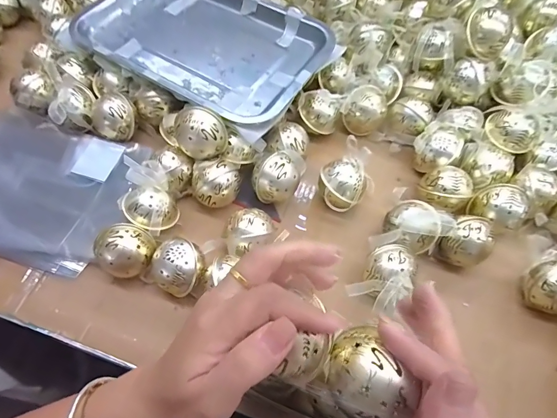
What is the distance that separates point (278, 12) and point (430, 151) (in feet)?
0.923

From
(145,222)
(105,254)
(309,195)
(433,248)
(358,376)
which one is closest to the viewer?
(358,376)

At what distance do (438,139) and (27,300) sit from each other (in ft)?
1.636

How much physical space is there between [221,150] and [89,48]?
0.226 meters

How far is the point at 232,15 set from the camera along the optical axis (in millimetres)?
528

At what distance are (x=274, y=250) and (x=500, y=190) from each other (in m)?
0.329

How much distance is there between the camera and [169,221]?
0.377m

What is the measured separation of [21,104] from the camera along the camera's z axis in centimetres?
43.7

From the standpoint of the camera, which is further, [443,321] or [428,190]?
[428,190]

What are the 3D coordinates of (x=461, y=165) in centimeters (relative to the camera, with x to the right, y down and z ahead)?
(22.3, -5.0, 46.7)

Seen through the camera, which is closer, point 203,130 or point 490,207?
point 203,130

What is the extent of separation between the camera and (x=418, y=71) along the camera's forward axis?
0.522 m

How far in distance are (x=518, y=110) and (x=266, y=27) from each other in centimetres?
33.5

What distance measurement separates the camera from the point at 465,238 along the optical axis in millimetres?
387

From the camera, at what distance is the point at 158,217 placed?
36.0 cm

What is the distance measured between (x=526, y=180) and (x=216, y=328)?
0.422 meters

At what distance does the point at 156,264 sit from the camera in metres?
0.336

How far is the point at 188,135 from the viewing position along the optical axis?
0.377 m

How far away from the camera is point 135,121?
45.0cm

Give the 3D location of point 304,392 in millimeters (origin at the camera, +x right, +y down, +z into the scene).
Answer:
(18, 133, 245)

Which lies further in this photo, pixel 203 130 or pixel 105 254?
pixel 203 130

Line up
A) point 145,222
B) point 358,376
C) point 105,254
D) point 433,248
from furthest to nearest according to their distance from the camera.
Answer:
point 433,248, point 145,222, point 105,254, point 358,376

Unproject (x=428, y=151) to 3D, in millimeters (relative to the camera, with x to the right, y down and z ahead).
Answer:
(180, -66, 460)
